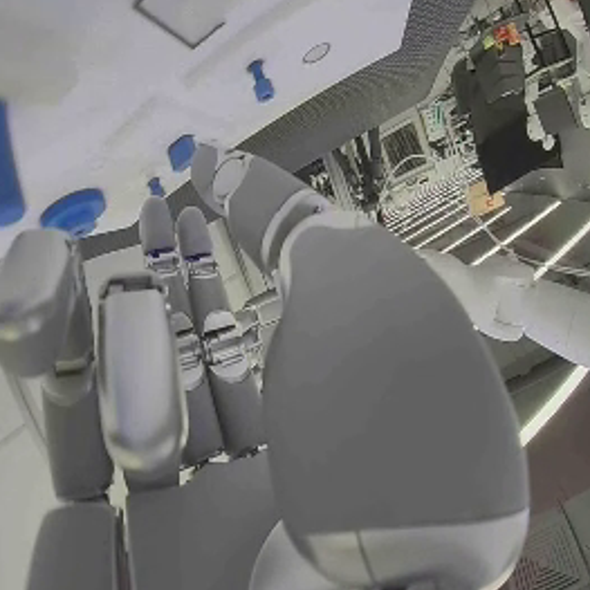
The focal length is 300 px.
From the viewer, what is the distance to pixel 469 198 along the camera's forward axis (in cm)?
341.7

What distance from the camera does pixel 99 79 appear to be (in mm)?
107

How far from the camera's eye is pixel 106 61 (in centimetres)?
9.9

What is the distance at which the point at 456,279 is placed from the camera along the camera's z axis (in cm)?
44.6

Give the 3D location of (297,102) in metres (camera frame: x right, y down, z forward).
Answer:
(0.003, -0.147, 0.265)

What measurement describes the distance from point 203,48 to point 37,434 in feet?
3.247

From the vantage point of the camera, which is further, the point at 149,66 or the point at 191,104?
the point at 191,104

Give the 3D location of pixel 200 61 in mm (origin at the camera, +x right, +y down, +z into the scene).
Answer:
(-50, -100, 138)

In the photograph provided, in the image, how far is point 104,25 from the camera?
0.268 ft

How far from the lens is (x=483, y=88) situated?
1.403 m

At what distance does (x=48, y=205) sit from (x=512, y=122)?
3201 mm

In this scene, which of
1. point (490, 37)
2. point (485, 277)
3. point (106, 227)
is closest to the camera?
point (106, 227)

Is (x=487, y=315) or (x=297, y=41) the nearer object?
(x=297, y=41)

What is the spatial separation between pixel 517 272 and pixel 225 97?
48.6 cm

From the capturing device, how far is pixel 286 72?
19.6cm

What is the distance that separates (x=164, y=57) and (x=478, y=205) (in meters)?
4.187

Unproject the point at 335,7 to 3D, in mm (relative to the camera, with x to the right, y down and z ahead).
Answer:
(25, -131, 142)

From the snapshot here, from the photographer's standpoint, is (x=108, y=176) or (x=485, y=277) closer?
(x=108, y=176)

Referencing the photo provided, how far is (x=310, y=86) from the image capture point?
24.1 cm

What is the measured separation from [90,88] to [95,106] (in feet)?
0.047

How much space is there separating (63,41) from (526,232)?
13.172 feet

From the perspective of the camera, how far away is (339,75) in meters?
0.243

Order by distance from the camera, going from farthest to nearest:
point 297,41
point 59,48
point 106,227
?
point 106,227 > point 297,41 > point 59,48
